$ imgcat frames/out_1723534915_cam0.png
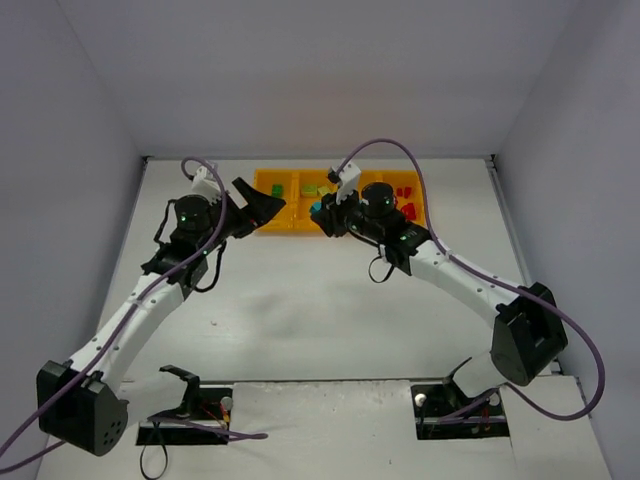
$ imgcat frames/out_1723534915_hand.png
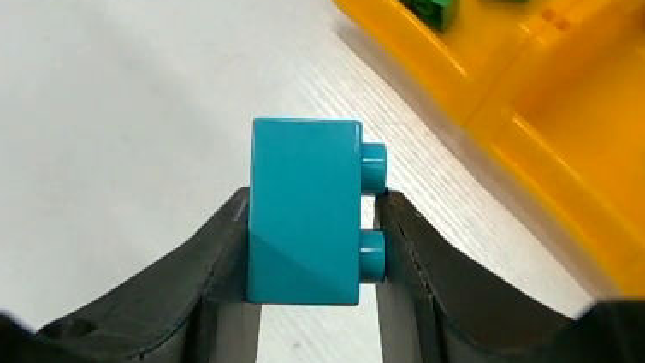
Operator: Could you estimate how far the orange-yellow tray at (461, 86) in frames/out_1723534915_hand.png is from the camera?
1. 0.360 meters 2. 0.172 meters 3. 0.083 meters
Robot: 1.
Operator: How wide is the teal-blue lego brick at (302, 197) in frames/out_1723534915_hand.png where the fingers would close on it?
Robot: 0.019 meters.
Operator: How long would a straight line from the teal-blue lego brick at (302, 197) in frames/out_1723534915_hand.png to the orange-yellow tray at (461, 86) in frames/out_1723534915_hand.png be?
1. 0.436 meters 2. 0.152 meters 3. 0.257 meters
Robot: 3.
